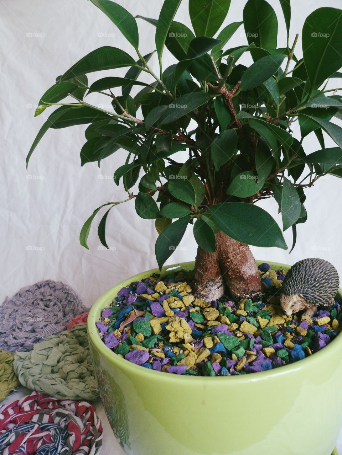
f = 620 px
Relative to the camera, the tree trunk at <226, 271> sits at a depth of 62.5 centimetres.
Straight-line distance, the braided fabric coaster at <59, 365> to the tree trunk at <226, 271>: 26.1 centimetres.
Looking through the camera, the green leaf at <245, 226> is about 51.0 centimetres away.
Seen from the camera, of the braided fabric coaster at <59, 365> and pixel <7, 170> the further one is pixel <7, 170>.
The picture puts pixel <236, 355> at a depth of 53.4 centimetres.
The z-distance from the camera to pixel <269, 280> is 65.8 centimetres.
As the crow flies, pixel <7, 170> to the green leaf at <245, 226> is 58.7 centimetres.
